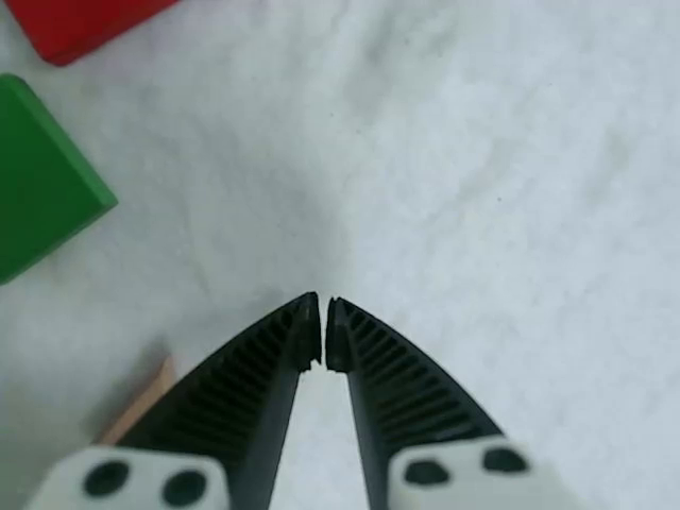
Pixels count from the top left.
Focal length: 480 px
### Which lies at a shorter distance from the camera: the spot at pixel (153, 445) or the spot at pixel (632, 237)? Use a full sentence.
The spot at pixel (153, 445) and the spot at pixel (632, 237) differ in depth, and the closer of them is the spot at pixel (153, 445).

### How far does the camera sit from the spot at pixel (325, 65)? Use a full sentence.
The camera's distance to the spot at pixel (325, 65) comes out to 0.119 m.

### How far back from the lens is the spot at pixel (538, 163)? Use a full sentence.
The distance between the lens and the spot at pixel (538, 163) is 0.128 m.

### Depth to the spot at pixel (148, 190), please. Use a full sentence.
From the viewpoint of this photo, the spot at pixel (148, 190) is 0.117 m away.

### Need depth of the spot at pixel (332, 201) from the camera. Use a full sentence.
From where the picture was taken, the spot at pixel (332, 201) is about 0.123 m away.

